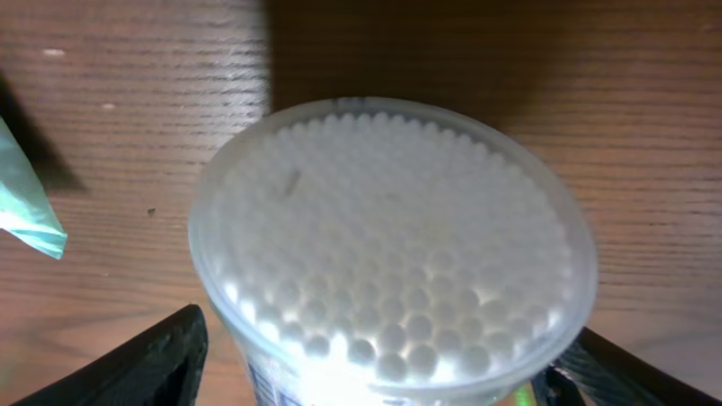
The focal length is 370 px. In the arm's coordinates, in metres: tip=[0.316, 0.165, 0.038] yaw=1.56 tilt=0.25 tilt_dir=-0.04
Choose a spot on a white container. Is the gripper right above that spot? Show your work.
White container: pixel (395, 253)
Going straight down, the gripper lands at: (359, 208)
Offset right in the picture ~ 0.008 m
Offset up in the picture ~ 0.030 m, after correcting for the viewing angle (in raw pixels, the point is below the landing spot)
Picture right, in the arm's axes = (cos(yaw), sin(yaw)) = (cos(1.56), sin(1.56)) = (0.011, 1.000)
Picture up, in the arm's axes = (-sin(yaw), cos(yaw)) = (-1.000, 0.011)
Move = offset right * picture right + offset up * picture up = 0.008 * (0.011, 1.000) + 0.030 * (-1.000, 0.011) = (-0.030, 0.008) m
Goal = tip + move = (0.316, 0.165) + (-0.030, 0.008) = (0.286, 0.173) m
Distance to move = sqrt((-0.030)**2 + 0.008**2) = 0.031 m
Lined up (within 0.02 m)? 0.031 >= 0.02, so no
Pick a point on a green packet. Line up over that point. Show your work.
Green packet: pixel (28, 219)
Going straight down, the gripper lands at: (359, 208)
Offset right in the picture ~ -0.108 m
Offset up in the picture ~ 0.008 m, after correcting for the viewing angle (in raw pixels, the point is below the landing spot)
Picture right, in the arm's axes = (cos(yaw), sin(yaw)) = (cos(1.56), sin(1.56)) = (0.011, 1.000)
Picture up, in the arm's axes = (-sin(yaw), cos(yaw)) = (-1.000, 0.011)
Move = offset right * picture right + offset up * picture up = -0.108 * (0.011, 1.000) + 0.008 * (-1.000, 0.011) = (-0.009, -0.108) m
Goal = tip + move = (0.316, 0.165) + (-0.009, -0.108) = (0.307, 0.057) m
Distance to move = sqrt((-0.009)**2 + (-0.108)**2) = 0.108 m
Lined up before the move (within 0.02 m)? 0.108 >= 0.02, so no
